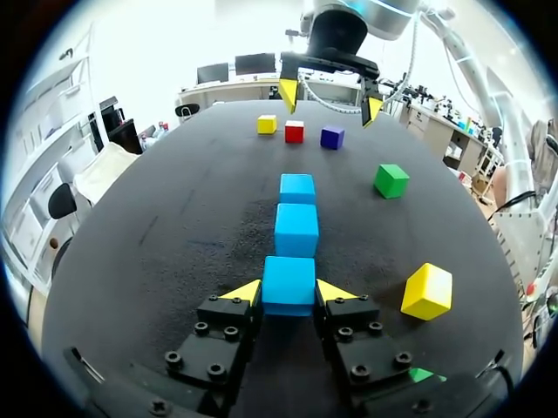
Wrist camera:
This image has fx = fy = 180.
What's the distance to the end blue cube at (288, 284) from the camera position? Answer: 9.5 cm or so.
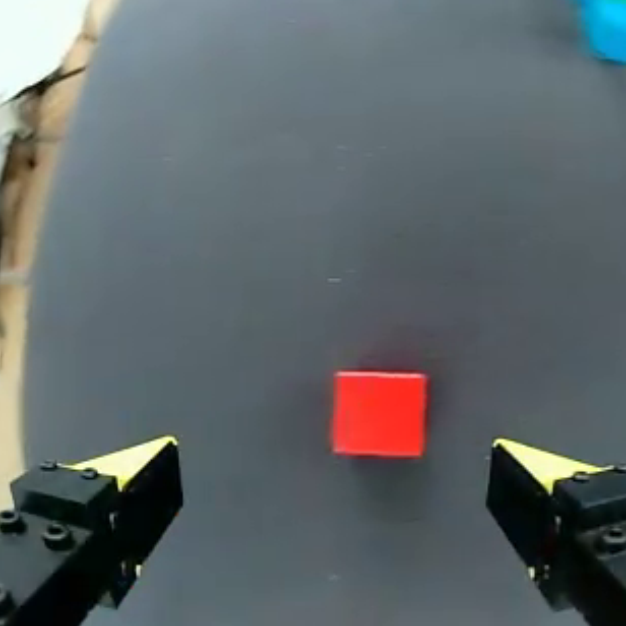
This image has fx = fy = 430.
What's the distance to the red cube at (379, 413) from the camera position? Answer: 14.9 cm or so.
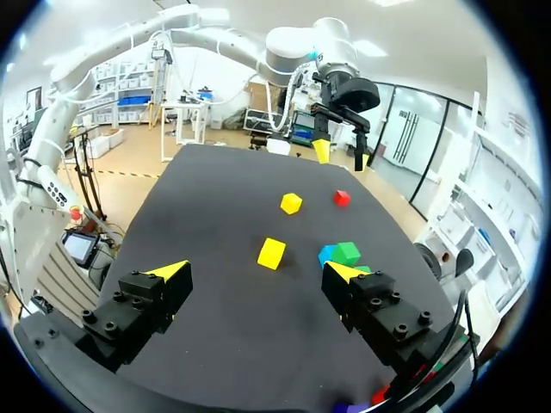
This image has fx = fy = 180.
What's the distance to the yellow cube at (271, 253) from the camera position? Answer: 24.6 cm or so.
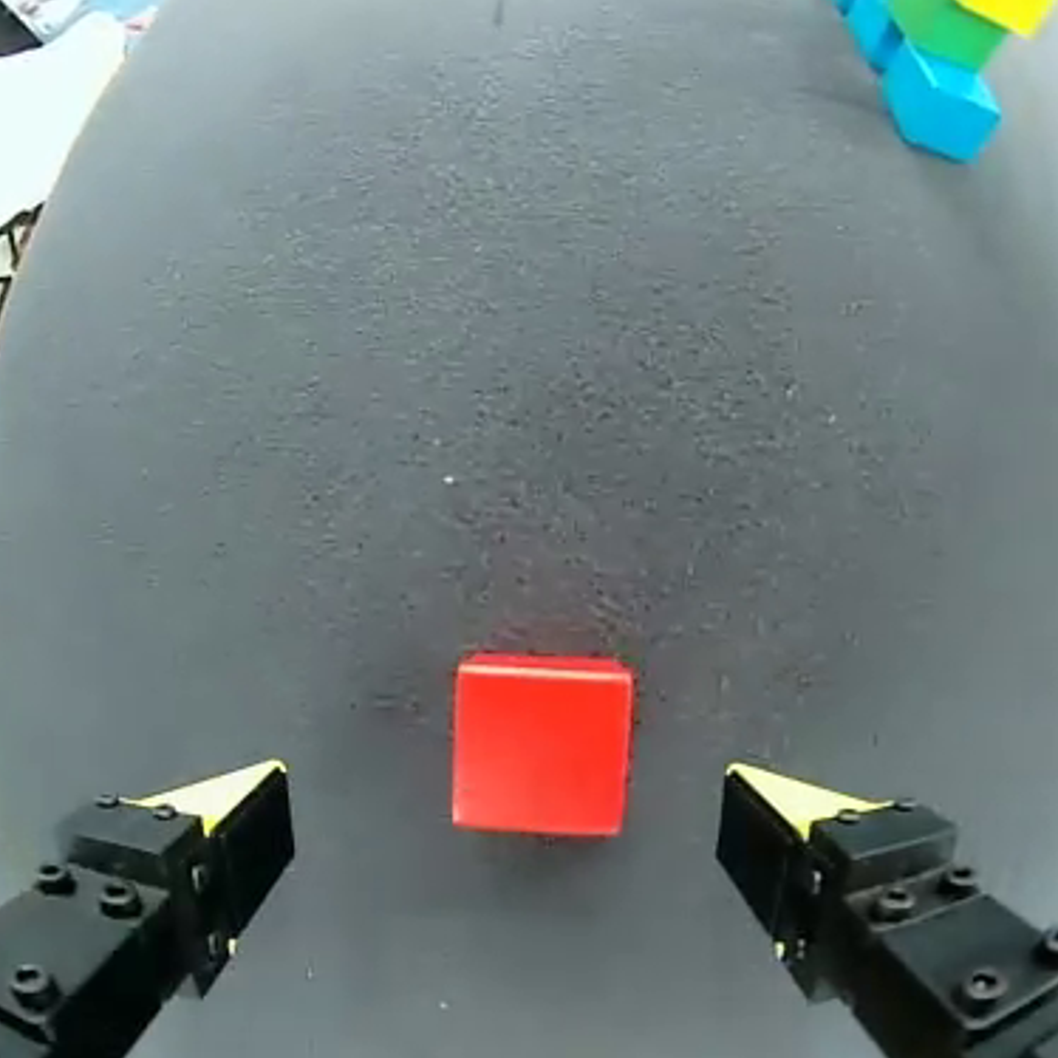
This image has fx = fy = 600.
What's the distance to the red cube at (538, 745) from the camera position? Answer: 10.3 cm or so.
